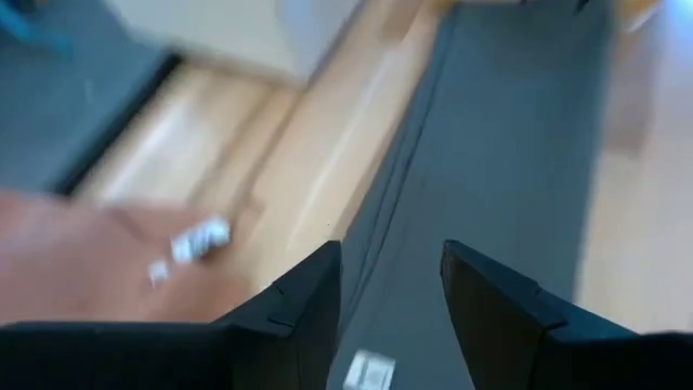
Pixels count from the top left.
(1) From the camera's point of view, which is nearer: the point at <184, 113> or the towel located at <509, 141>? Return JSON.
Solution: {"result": "towel located at <509, 141>"}
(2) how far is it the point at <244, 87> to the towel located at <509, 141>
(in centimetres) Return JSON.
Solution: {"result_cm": 31.5}
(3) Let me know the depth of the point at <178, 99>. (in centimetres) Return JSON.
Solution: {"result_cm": 44.8}
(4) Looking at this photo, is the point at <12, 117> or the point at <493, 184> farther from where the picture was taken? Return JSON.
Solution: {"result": "point at <12, 117>"}
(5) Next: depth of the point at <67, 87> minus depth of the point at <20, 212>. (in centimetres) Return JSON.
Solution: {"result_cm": 129.8}
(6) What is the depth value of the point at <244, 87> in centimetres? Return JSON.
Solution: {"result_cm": 43.7}
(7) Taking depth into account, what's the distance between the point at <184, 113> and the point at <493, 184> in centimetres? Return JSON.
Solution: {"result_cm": 36.7}
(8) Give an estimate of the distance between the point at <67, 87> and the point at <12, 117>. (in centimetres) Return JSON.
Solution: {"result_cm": 27.2}
